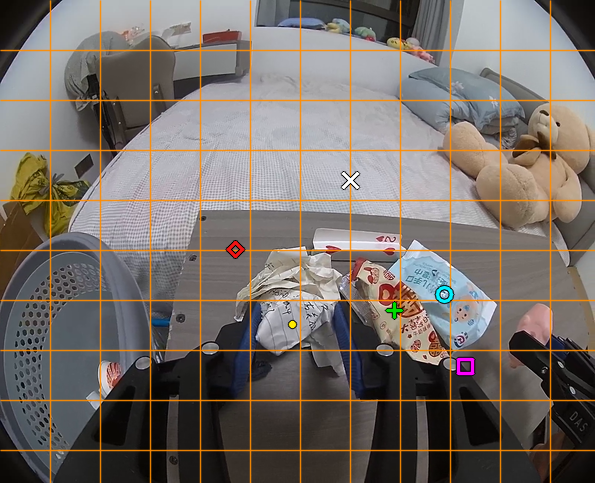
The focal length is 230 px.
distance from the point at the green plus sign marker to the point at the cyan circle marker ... 0.049 m
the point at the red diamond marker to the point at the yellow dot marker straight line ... 0.107 m
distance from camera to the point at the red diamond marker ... 0.199 m
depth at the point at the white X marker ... 0.456 m
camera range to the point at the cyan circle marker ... 0.154 m
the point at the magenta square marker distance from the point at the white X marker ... 0.403 m
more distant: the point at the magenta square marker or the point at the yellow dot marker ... the point at the magenta square marker
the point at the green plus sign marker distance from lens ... 0.153 m
